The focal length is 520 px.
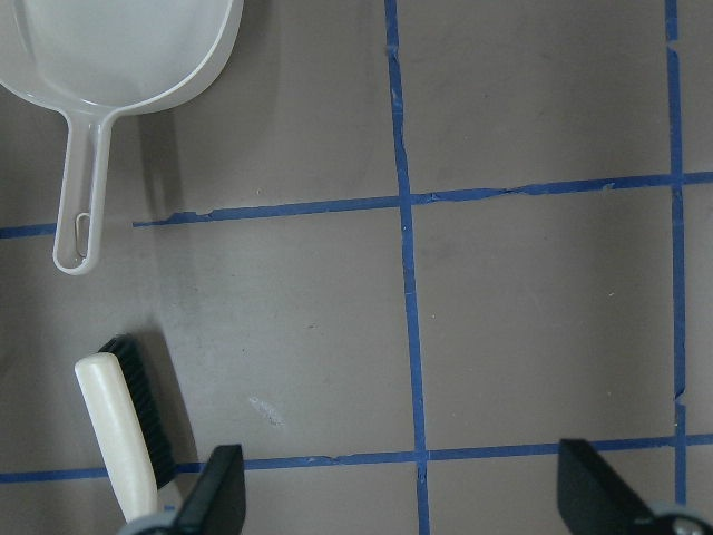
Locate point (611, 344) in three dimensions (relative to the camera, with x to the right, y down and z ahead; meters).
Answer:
(0.228, 0.070, 0.468)

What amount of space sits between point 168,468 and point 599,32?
0.55m

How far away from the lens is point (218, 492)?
4.78 inches

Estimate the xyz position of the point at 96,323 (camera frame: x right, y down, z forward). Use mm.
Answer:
(-248, 53, 488)

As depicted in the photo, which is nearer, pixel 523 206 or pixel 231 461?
pixel 231 461

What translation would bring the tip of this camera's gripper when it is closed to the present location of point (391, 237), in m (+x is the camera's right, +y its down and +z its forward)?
(0.018, -0.084, 0.307)

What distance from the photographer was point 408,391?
481 millimetres

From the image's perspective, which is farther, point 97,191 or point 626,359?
point 626,359

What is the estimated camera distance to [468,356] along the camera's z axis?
47.5 centimetres

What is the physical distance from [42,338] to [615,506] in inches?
20.54

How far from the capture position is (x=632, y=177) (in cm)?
45.1

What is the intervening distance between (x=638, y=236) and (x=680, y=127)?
99 mm

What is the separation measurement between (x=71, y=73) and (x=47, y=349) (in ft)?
0.85

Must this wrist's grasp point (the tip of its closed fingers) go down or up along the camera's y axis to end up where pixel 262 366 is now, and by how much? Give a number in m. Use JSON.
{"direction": "down", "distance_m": 0.035}

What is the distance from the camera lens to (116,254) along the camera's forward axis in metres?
0.48

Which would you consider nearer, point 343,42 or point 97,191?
point 97,191

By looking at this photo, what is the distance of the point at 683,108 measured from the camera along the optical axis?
1.453 ft

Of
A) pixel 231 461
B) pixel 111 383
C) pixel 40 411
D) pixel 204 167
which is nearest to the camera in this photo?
pixel 231 461

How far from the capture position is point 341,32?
17.71 inches

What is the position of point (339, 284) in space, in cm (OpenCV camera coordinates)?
(-1.8, 1.6, 47.3)

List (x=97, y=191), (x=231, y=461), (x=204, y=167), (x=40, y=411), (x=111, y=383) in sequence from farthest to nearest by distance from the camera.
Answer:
1. (x=40, y=411)
2. (x=204, y=167)
3. (x=111, y=383)
4. (x=97, y=191)
5. (x=231, y=461)

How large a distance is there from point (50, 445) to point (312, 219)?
33.9 centimetres

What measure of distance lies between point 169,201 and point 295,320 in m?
0.16

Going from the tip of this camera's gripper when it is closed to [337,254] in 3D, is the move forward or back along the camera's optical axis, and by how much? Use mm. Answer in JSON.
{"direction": "forward", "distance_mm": 311}

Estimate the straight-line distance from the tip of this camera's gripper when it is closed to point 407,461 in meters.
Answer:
0.35

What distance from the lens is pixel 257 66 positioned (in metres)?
0.46

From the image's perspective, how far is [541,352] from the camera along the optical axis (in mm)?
471
